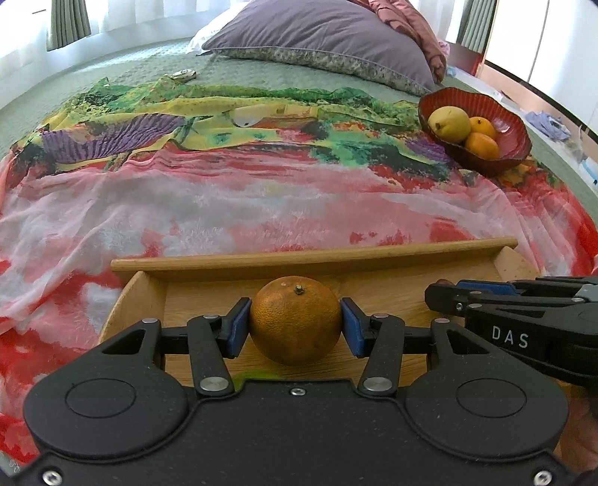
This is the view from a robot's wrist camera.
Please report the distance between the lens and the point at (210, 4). Close to 0.95 metres.
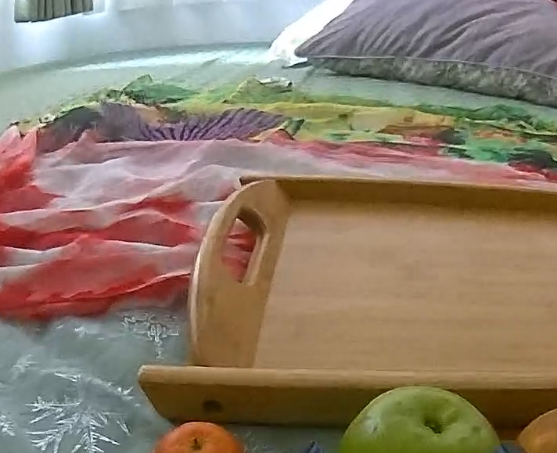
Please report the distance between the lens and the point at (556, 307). Close to 0.30 metres.
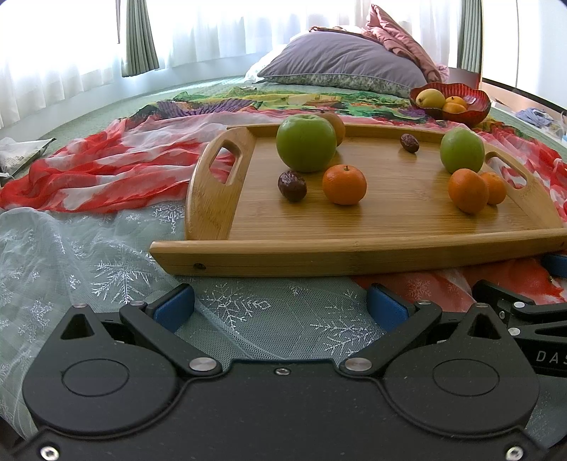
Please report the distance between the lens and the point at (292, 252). Close to 0.14 metres.
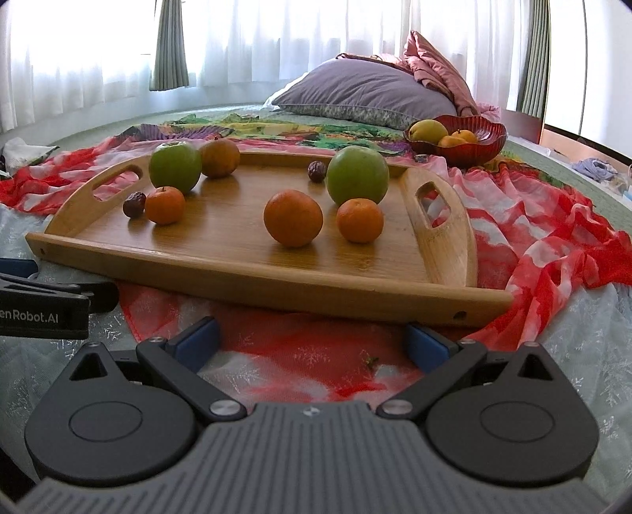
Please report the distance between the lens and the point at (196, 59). Close to 1.44 metres.
